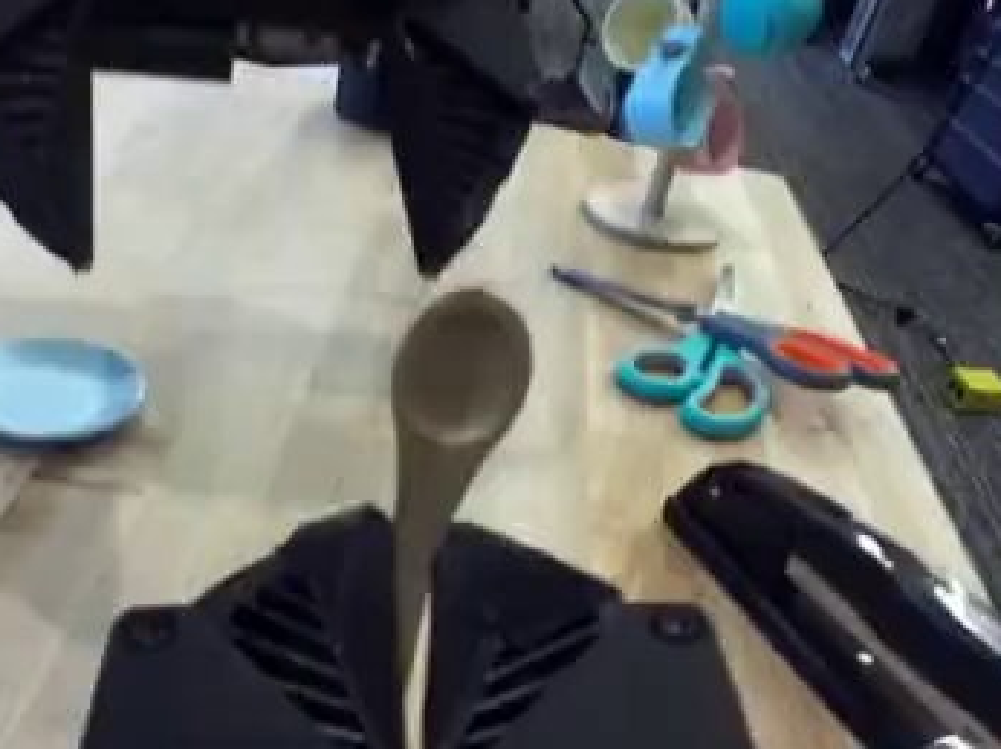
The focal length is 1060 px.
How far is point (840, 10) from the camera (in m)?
5.364
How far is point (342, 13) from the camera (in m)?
0.350
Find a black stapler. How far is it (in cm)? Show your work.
Location: (869, 623)
Edge pixels: (825, 700), (956, 582)
Size in the image = √((956 − 825)² + (700 − 582)²) = 176 px
Physical size ≈ 6.4 cm
Depth = focal length × physical size ÷ size in the image = 1060 × 6.4 ÷ 176 = 38.5 cm
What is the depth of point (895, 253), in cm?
331.4
